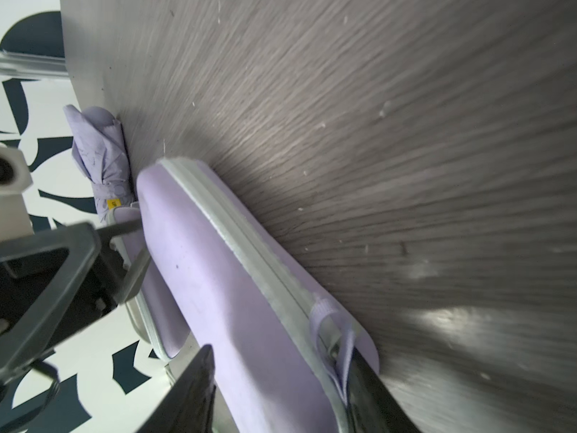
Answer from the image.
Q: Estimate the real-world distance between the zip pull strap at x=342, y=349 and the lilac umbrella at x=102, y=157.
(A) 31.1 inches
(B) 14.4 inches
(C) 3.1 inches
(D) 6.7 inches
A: B
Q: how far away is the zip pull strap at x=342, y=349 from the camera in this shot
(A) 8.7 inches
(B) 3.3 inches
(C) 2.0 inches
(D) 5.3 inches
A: B
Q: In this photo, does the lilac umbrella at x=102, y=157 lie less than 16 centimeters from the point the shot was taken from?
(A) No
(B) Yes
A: A
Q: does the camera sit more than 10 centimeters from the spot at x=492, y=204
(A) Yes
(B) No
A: B
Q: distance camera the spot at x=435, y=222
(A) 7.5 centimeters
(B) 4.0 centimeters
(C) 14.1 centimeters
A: A
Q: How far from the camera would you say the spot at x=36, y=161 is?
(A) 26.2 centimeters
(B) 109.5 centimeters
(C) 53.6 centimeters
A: C
